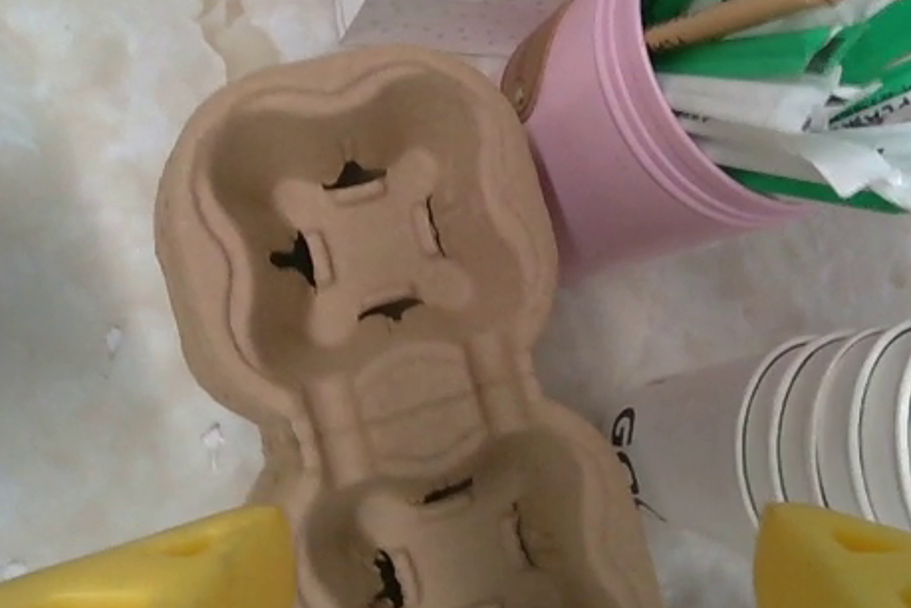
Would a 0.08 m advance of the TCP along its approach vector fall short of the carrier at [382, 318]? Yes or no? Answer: Yes.
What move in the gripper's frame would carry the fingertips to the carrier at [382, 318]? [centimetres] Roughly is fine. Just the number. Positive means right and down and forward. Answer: -5, 6, 15
